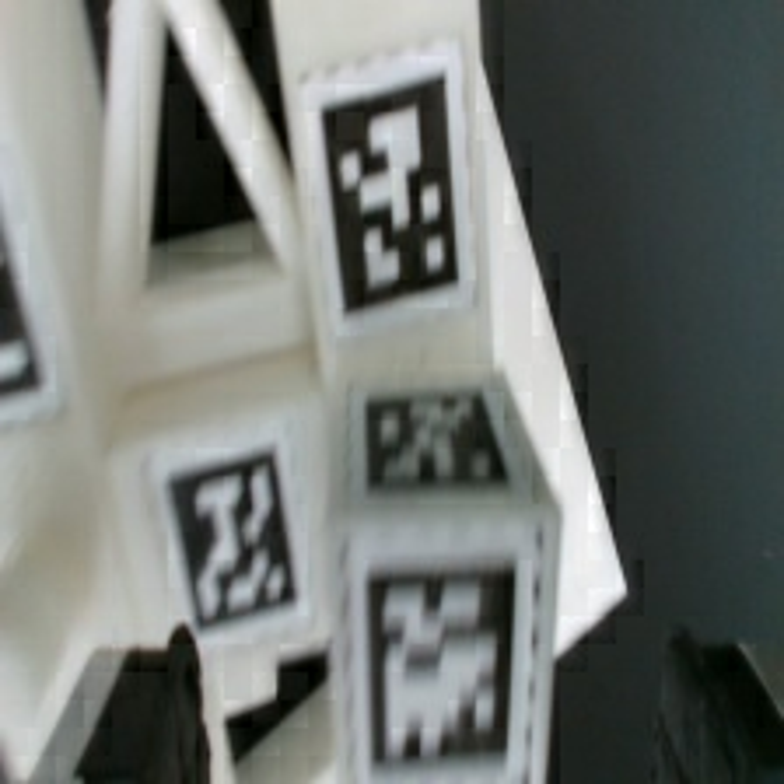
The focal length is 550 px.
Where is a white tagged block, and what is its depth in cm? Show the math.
Location: (446, 565)
Opposite edges: (337, 581), (554, 581)
Size in the image = 554 − 337 = 217 px
Real size ≈ 2.9 cm
Depth = focal length × real size / size in the image = 550 × 2.9 / 217 = 7.4 cm
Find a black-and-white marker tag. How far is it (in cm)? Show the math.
Location: (386, 134)
Opposite edges: (321, 197), (467, 182)
Size in the image = √((467 − 321)² + (197 − 182)²) = 147 px
Real size ≈ 2.4 cm
Depth = focal length × real size / size in the image = 550 × 2.4 / 147 = 9.0 cm
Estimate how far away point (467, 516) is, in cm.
7.1
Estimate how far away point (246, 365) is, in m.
0.103
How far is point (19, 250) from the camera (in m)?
0.088
